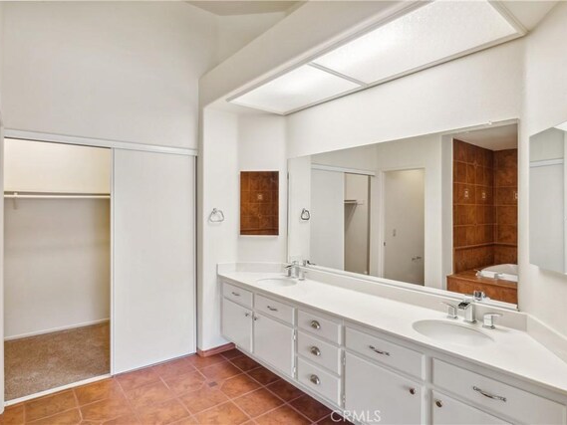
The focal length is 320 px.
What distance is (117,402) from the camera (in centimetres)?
248

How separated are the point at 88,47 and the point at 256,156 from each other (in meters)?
1.71

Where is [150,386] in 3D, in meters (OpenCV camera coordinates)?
(-1.11, 1.46, 2.71)

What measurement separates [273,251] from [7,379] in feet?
8.23

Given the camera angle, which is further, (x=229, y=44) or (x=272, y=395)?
(x=229, y=44)

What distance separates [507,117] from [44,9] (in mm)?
3374

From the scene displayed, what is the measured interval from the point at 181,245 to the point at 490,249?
2642 mm

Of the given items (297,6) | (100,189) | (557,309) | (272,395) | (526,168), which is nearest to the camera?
(557,309)

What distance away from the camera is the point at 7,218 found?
354cm

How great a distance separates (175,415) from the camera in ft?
7.61

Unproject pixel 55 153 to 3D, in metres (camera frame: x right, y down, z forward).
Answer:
(-2.68, -0.69, 3.83)

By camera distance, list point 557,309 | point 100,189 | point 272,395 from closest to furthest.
point 557,309
point 272,395
point 100,189

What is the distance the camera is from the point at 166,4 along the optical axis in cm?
313

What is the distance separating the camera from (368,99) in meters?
2.54

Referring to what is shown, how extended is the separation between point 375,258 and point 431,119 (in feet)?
3.66

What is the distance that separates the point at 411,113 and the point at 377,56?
0.47 m

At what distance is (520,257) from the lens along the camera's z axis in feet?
5.71

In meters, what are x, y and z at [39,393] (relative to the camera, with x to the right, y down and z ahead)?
(-1.94, 1.44, 2.59)

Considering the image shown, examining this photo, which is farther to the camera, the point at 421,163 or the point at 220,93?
the point at 220,93

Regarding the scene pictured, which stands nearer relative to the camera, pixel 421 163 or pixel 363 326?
pixel 363 326

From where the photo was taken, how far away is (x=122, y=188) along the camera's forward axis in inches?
115

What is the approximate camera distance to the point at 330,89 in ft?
8.62

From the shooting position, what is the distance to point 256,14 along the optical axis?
11.0ft
